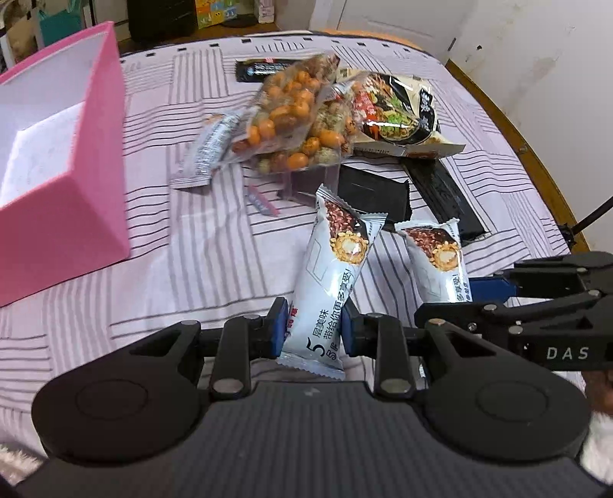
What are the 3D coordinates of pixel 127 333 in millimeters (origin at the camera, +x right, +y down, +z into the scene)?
(-134, 71, 171)

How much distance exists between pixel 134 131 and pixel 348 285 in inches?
11.55

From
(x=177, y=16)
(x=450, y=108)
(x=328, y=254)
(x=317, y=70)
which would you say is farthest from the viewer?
(x=177, y=16)

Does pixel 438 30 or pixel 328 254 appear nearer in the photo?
pixel 328 254

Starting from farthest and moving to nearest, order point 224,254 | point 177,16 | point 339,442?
1. point 177,16
2. point 224,254
3. point 339,442

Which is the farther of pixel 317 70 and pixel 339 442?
pixel 317 70

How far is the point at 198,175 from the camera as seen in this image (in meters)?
0.235

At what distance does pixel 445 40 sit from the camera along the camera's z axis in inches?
51.08

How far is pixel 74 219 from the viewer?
0.435 ft

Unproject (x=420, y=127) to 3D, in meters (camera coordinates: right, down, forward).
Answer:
(0.115, -0.114, 0.267)

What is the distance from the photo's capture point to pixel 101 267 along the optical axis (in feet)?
0.617

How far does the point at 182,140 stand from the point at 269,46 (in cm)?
25.9

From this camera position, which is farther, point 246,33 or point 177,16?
point 246,33

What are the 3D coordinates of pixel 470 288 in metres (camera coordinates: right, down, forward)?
(0.102, 0.033, 0.160)

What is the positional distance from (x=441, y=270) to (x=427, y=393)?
112 millimetres

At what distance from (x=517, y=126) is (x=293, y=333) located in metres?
1.732

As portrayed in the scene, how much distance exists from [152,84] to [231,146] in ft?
0.651

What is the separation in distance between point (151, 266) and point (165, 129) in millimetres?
161

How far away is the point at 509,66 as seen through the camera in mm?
1089

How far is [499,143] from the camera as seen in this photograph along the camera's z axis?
1.314ft

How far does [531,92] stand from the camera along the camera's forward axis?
40.56 inches

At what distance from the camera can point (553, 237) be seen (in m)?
0.327

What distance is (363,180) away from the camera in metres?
0.264
